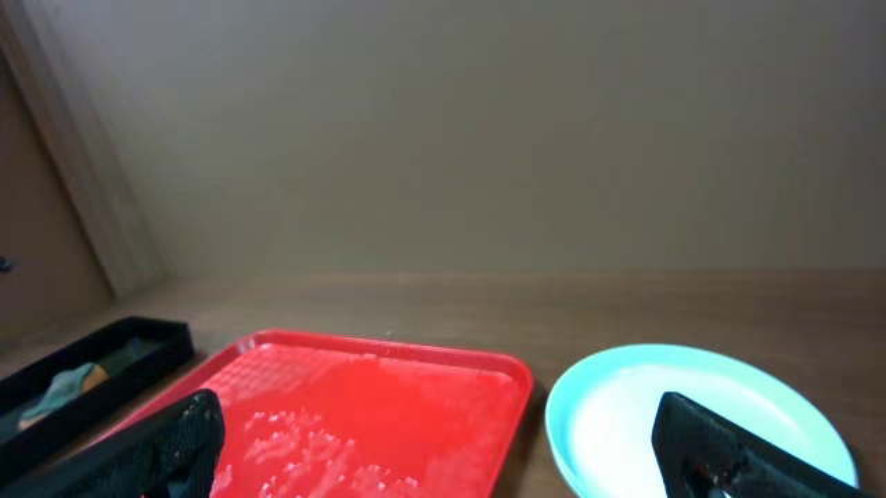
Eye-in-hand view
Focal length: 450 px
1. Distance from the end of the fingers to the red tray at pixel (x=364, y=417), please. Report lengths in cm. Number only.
35.8
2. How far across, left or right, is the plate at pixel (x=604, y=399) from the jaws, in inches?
right 5.3
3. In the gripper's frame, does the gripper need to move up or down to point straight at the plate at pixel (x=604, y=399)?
down
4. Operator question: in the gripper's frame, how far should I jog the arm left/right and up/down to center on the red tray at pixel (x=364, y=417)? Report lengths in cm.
left 7.2 and down 25.0
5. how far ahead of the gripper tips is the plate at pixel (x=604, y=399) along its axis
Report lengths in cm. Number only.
21.2
